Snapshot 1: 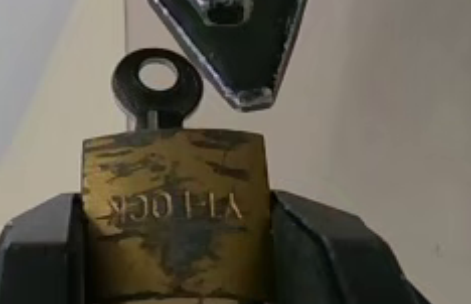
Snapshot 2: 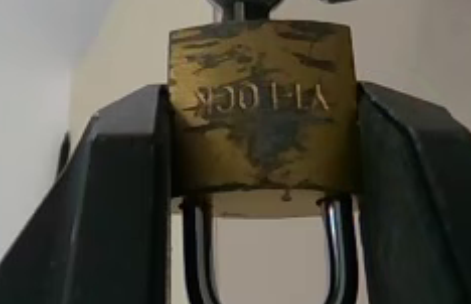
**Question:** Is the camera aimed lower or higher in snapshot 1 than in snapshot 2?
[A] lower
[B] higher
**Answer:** B

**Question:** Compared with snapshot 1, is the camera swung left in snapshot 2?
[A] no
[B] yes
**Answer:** B

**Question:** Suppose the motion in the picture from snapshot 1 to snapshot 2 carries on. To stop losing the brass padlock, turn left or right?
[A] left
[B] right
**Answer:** B

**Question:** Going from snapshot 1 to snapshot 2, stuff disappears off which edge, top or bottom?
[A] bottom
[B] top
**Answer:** B

